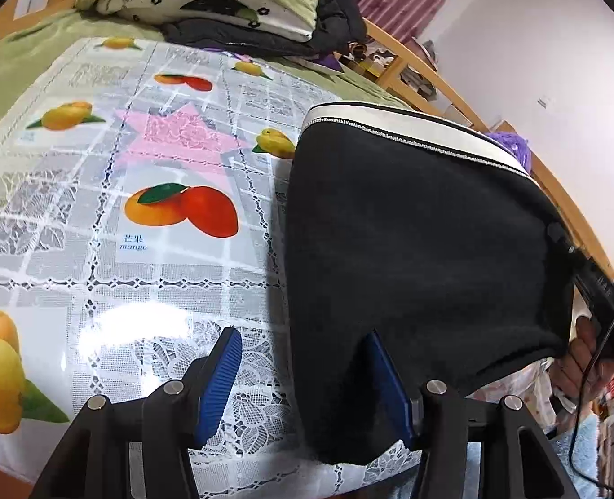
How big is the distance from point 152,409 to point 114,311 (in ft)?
0.266

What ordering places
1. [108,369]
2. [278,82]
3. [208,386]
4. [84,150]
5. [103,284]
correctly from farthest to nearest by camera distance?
1. [278,82]
2. [84,150]
3. [103,284]
4. [108,369]
5. [208,386]

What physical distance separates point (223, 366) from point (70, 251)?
11.6cm

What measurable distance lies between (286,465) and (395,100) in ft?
4.109

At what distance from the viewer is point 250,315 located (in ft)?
0.528

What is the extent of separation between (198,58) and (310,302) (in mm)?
452

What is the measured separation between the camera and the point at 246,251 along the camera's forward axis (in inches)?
7.43

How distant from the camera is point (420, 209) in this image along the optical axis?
0.157 meters

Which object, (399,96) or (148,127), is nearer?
(148,127)

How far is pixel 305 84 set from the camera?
0.516 metres

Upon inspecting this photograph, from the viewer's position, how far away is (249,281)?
175 millimetres

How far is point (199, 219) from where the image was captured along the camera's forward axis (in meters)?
0.183

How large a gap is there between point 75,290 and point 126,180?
0.093m

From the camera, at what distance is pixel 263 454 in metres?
0.116

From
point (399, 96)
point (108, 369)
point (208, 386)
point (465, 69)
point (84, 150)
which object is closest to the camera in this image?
point (208, 386)

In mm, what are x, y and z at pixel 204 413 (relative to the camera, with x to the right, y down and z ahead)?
(-30, 48, 67)

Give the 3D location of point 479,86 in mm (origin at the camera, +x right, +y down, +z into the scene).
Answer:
(1297, -1253, 1515)

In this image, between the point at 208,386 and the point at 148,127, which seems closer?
the point at 208,386

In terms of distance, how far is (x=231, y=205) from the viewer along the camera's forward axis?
0.682 feet

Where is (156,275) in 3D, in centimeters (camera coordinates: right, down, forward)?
(-8.6, 1.4, 14.2)

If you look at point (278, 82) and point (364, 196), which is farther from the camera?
point (278, 82)

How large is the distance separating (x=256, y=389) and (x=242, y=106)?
1.080ft

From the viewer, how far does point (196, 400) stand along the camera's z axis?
2.68 inches
